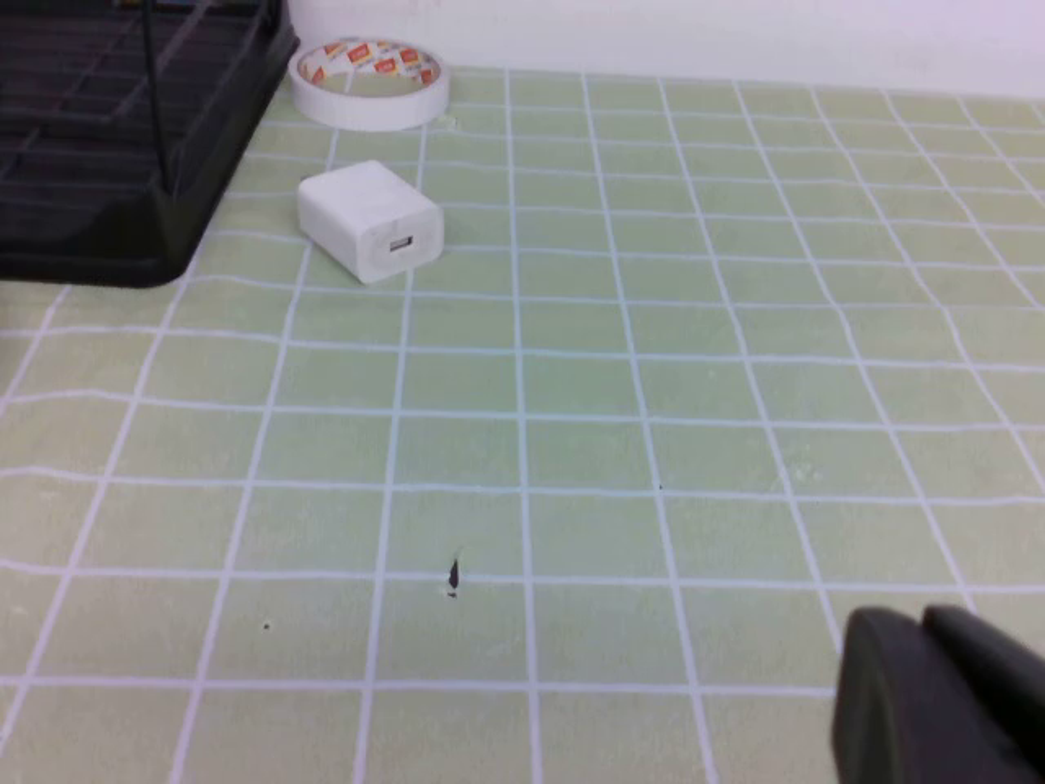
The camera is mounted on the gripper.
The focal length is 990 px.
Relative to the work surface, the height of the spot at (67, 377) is 0 inches.
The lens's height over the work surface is 10 inches.
